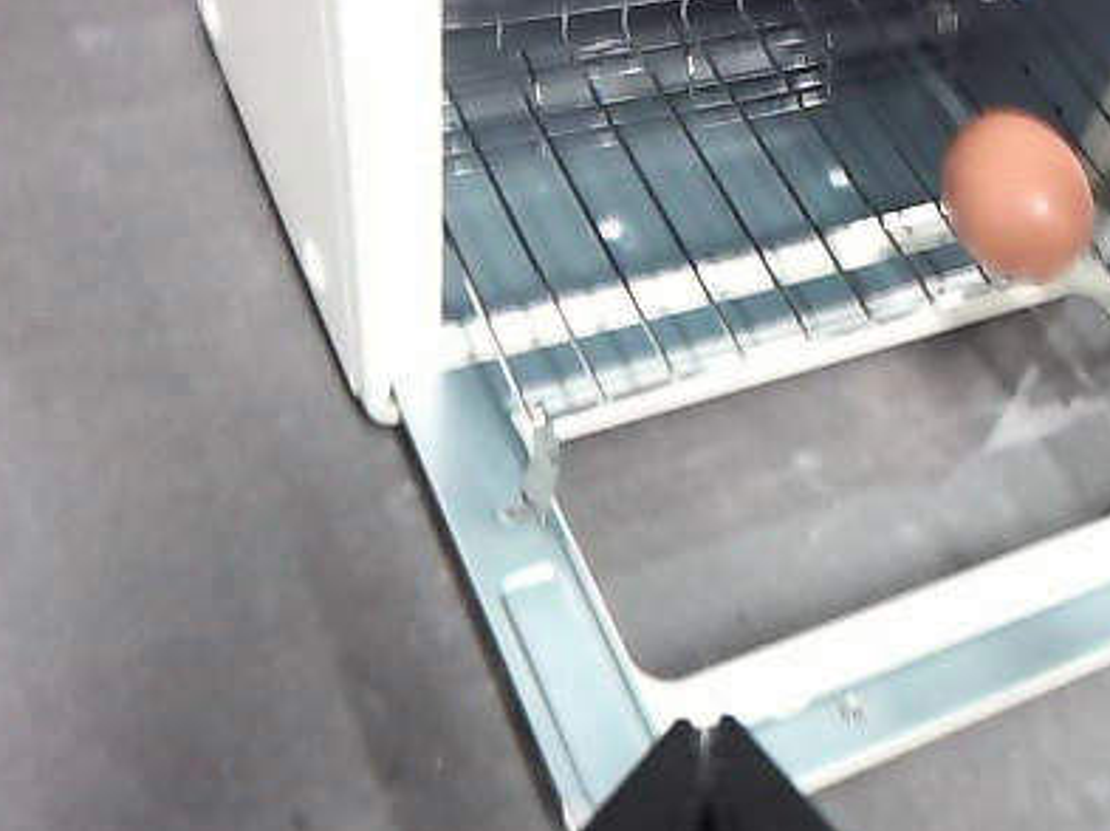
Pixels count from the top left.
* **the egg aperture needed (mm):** 44
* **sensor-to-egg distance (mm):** 381
